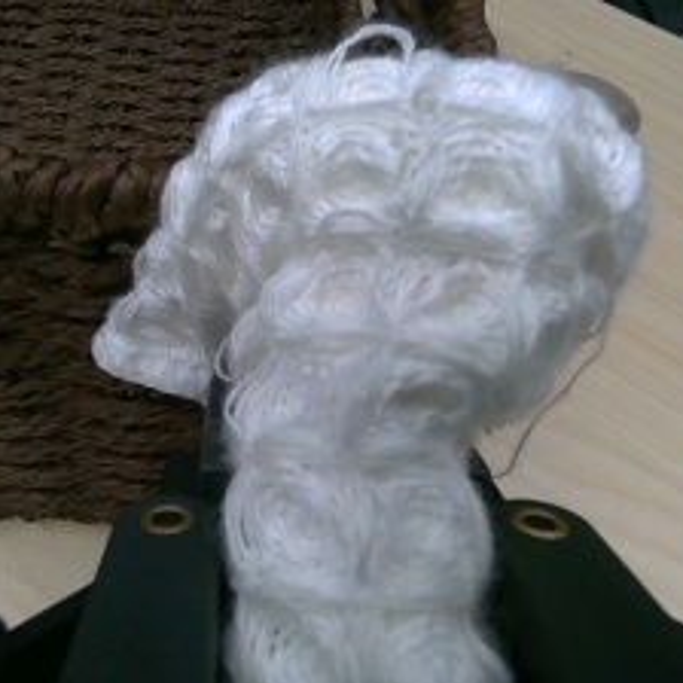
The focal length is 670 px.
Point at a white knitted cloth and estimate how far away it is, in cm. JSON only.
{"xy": [385, 254], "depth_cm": 6.6}
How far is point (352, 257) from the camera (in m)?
0.067
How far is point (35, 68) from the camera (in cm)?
27.6
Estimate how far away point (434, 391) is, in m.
0.066
